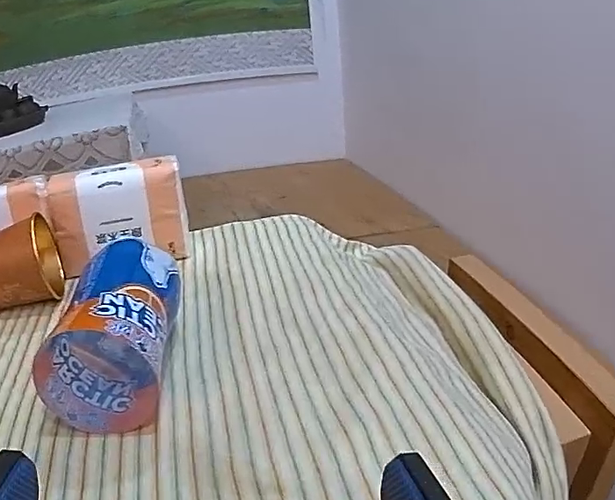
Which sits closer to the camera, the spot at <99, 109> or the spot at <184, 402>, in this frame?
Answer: The spot at <184, 402>.
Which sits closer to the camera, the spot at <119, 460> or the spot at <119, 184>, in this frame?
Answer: The spot at <119, 460>.
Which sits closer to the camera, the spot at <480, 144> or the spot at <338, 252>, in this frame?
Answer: The spot at <338, 252>.
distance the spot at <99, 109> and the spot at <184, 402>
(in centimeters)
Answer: Approx. 123.1 centimetres.
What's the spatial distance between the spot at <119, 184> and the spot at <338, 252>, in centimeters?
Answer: Approx. 19.2 centimetres.
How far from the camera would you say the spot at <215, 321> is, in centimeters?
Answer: Approx. 36.3 centimetres.
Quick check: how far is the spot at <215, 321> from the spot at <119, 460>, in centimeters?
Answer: Approx. 13.7 centimetres.
